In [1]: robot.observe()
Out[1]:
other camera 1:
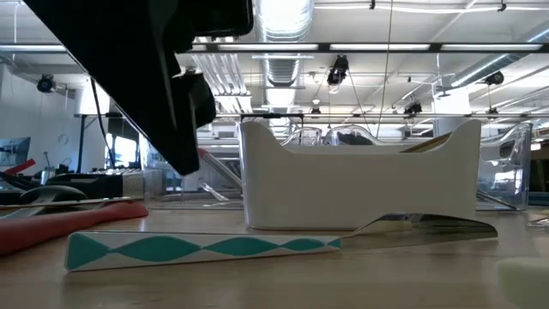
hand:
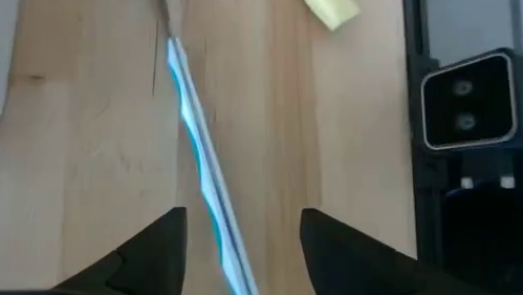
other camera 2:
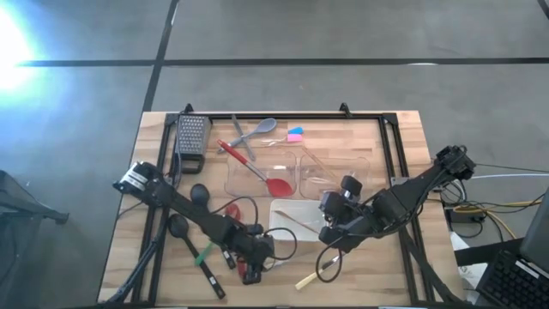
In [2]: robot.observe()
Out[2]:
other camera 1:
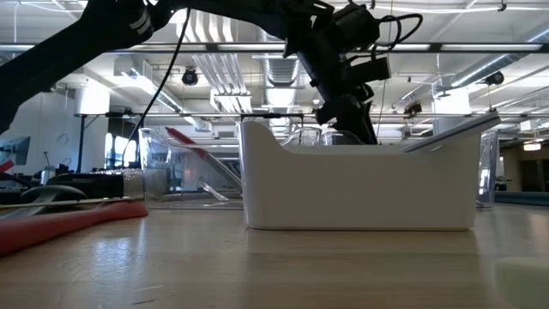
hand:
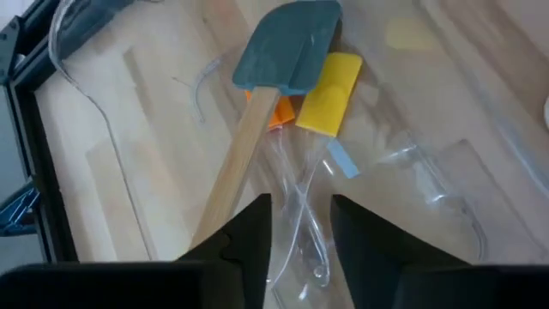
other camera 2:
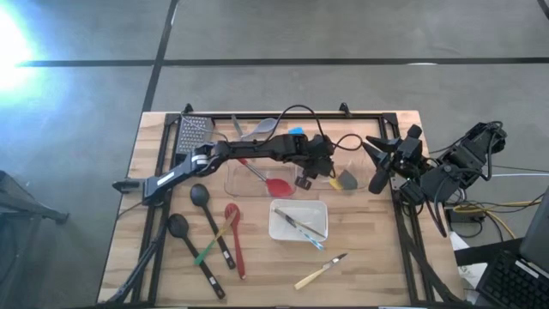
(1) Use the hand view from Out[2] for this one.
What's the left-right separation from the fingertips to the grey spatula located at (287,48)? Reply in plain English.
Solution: About 0.3 centimetres left, I think.
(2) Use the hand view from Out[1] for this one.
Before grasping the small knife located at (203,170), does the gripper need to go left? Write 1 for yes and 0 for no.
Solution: 1
